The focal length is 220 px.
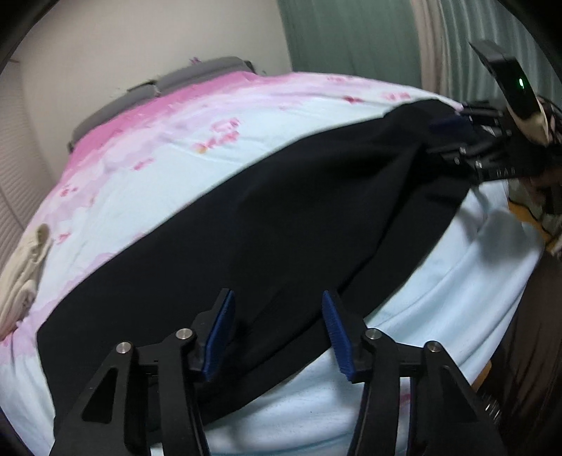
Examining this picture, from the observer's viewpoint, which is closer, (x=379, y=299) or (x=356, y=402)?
(x=356, y=402)

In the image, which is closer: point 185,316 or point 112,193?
point 185,316

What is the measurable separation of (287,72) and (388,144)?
2643 mm

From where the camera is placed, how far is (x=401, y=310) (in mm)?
130

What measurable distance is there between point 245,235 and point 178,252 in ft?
0.234

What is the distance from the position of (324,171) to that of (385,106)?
43.5cm

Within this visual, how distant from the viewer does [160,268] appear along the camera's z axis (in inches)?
7.26

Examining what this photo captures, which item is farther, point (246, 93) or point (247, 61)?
point (247, 61)

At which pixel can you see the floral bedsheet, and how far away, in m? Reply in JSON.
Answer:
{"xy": [158, 147], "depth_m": 0.420}

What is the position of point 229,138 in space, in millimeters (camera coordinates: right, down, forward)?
(-91, -187, 364)

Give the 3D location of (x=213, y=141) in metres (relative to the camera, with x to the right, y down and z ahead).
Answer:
(-0.125, -0.187, 0.371)

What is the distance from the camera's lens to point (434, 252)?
6.36 inches

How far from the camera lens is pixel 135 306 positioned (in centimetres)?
15.6

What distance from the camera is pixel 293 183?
21.2cm

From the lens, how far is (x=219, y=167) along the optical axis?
0.314 m

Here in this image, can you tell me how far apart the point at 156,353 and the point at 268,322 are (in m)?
0.080

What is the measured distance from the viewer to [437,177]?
0.688 feet

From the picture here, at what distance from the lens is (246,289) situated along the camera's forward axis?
15.6 centimetres
